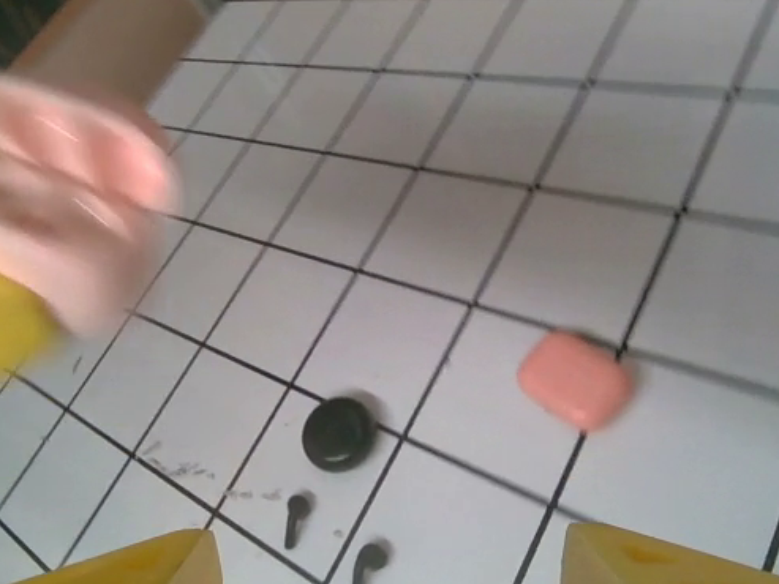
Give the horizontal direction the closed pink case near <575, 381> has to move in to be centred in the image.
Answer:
left
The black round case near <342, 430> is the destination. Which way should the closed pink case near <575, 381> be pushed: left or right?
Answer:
left
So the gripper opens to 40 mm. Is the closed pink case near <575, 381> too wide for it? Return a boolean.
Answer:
true
